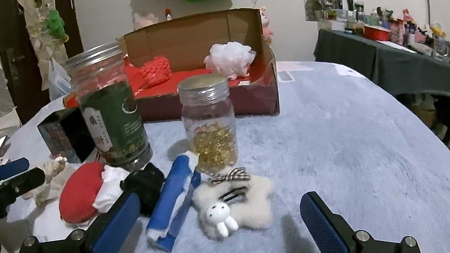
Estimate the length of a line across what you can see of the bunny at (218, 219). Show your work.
Real size ~ 1.4 cm
Edges: (211, 225), (230, 213)
Size in the image = sqrt((230 - 211)**2 + (225 - 213)**2) = 22 px
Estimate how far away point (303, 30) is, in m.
1.106
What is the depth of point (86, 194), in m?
0.134
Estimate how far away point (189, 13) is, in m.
1.132
